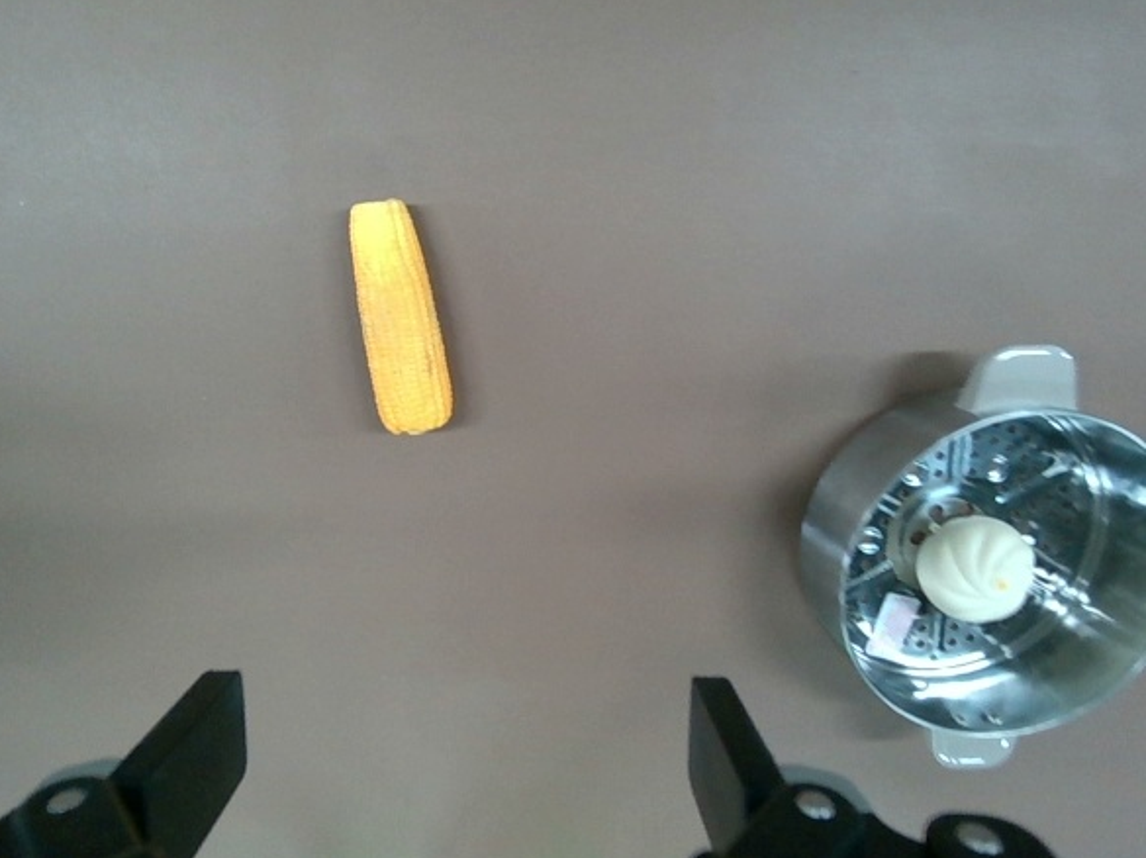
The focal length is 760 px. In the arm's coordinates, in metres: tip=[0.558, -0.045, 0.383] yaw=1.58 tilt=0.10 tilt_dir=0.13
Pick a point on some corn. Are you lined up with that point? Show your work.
Corn: pixel (404, 341)
Where the gripper would land: (495, 384)
Offset right in the image ≈ -0.057 m
Offset up in the image ≈ 0.038 m
Image right, in the arm's axes = (cos(yaw), sin(yaw)) = (cos(1.58), sin(1.58)) = (-0.009, 1.000)
Image up, in the arm's axes = (-sin(yaw), cos(yaw)) = (-1.000, -0.009)
Move = offset right × image right + offset up × image up = -0.057 × (-0.009, 1.000) + 0.038 × (-1.000, -0.009) = (-0.037, -0.057) m
New position = tip + move = (0.558, -0.045) + (-0.037, -0.057) = (0.521, -0.102) m
Length of the move = √((-0.037)² + (-0.057)²) = 0.068 m
Lined up (within 0.02 m)? 0.068 ≥ 0.02, so no
